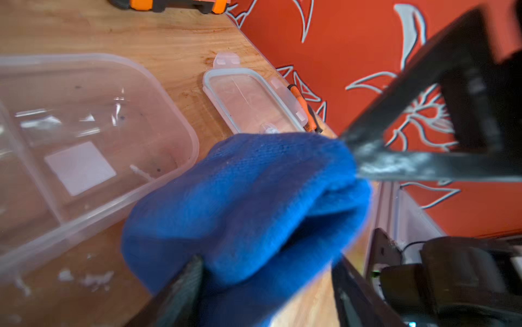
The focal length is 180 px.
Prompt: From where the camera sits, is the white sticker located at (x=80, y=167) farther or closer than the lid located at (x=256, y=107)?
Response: Closer

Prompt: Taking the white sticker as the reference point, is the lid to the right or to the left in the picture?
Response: Right

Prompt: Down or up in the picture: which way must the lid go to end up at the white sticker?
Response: Down

